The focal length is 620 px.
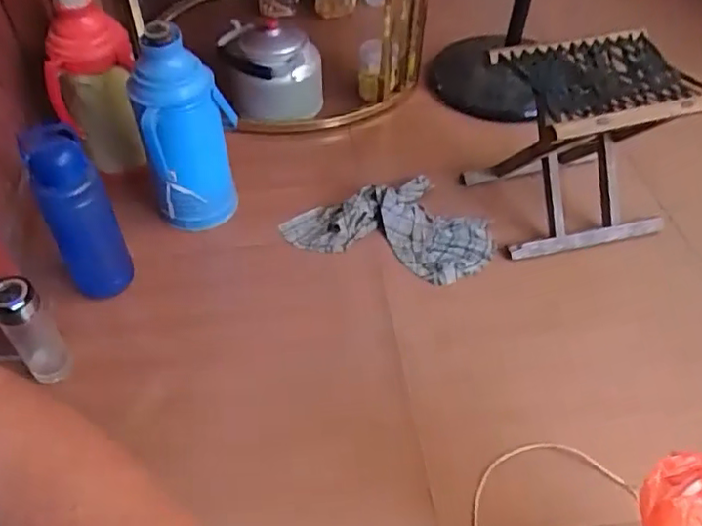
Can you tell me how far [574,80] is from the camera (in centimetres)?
115.7

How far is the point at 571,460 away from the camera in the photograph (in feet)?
2.952

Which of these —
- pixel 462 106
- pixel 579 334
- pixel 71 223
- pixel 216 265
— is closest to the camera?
pixel 71 223

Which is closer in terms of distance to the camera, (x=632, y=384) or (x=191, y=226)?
(x=632, y=384)

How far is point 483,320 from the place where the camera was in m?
1.085

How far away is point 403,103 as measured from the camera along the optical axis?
1508 mm

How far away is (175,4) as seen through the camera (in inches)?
68.46

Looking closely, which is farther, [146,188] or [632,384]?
[146,188]

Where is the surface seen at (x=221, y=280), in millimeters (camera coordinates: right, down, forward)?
(-248, 34, 1167)

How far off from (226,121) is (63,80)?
286 millimetres

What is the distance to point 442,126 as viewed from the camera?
144.5 centimetres

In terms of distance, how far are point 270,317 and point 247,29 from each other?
607mm

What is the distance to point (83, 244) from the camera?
3.298 ft

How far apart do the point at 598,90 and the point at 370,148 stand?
497mm

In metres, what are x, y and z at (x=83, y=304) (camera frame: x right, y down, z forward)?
(-0.476, 0.075, 1.082)

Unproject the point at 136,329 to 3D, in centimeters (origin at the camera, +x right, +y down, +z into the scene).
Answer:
(-38.9, 12.0, 110.2)

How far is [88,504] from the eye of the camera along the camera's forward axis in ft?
0.919

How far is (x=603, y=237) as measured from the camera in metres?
1.180

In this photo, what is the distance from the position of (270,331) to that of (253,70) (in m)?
0.572

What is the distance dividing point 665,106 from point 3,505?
1.046 meters

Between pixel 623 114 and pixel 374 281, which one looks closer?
pixel 623 114

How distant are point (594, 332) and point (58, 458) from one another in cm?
96.0

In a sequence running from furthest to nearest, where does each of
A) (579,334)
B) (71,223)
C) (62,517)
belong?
(579,334) > (71,223) > (62,517)
